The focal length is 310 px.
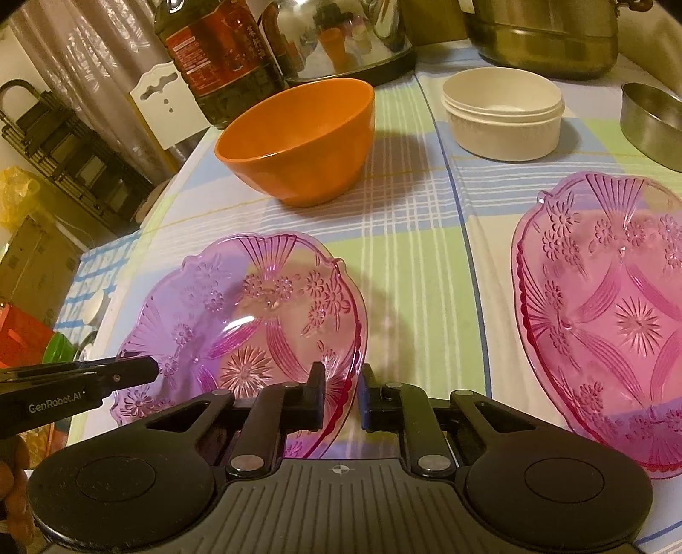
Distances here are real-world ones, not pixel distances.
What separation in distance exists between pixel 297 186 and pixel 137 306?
21.5cm

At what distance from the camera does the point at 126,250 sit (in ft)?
3.40

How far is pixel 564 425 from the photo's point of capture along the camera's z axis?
11.9 centimetres

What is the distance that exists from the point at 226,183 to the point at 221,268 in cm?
21.3

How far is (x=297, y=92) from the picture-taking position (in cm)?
29.0

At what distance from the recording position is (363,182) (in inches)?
11.04

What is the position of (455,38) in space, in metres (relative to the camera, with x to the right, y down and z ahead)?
(0.237, -0.493, 0.445)

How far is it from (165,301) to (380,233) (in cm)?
16.5

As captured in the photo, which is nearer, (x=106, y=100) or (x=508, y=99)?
(x=508, y=99)

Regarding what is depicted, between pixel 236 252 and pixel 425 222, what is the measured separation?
5.41 inches

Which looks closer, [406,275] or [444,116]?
[406,275]

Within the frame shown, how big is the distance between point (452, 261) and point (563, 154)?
166 mm

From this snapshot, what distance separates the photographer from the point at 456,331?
0.572ft

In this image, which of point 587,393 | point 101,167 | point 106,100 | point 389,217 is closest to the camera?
point 587,393

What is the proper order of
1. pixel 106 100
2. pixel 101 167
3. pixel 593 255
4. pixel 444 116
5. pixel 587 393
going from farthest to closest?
pixel 101 167
pixel 106 100
pixel 444 116
pixel 593 255
pixel 587 393

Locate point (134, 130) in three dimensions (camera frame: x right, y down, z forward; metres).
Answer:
(-1.297, -1.035, 1.572)

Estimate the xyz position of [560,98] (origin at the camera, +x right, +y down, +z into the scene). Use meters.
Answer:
(0.190, -0.161, 0.178)

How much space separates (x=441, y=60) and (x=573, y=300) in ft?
1.51

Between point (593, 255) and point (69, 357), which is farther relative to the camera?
point (69, 357)

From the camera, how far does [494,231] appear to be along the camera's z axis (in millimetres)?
200

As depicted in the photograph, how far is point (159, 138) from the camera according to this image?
129.3 cm

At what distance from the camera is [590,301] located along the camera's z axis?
0.14m

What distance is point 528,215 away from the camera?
5.72 inches
